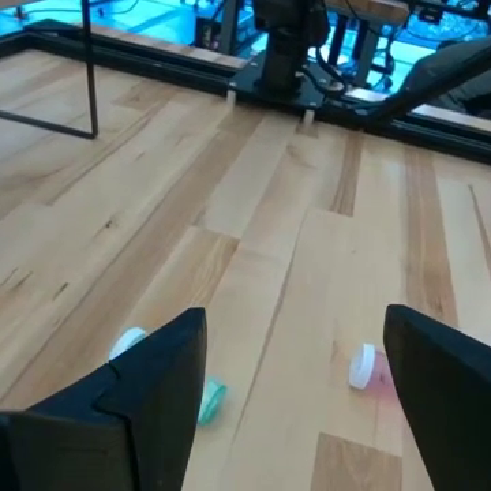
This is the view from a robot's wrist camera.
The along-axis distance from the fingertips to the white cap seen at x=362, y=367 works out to 12cm.
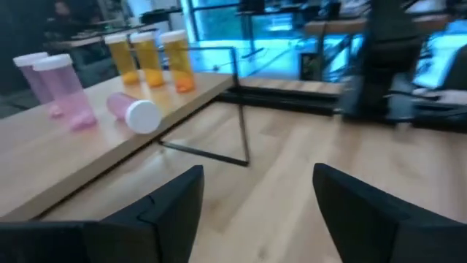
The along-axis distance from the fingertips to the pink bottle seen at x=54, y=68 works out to 10cm.
